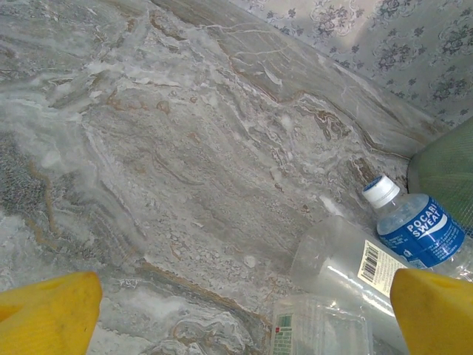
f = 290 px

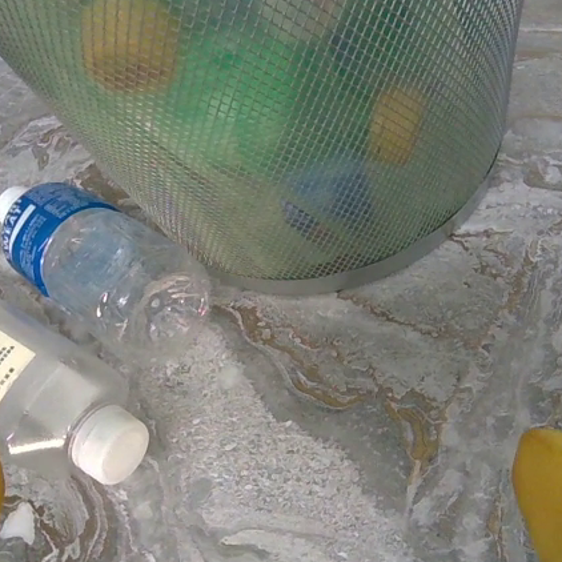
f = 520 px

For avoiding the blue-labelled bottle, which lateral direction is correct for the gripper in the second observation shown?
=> Right
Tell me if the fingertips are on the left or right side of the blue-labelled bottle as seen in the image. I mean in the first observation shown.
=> Left
